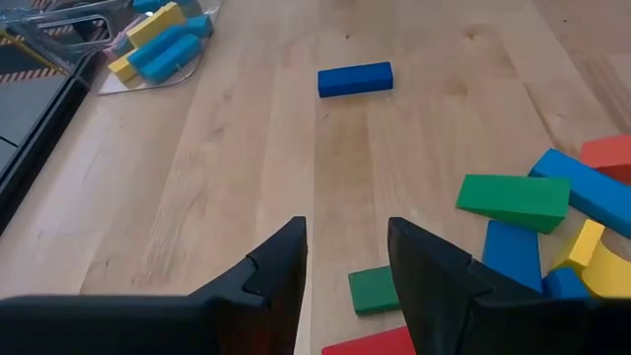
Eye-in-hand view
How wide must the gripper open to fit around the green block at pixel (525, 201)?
3.2 centimetres
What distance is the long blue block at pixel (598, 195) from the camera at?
20.0 centimetres
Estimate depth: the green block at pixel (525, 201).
20.3 centimetres
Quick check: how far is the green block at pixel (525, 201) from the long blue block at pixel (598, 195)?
4.6 centimetres
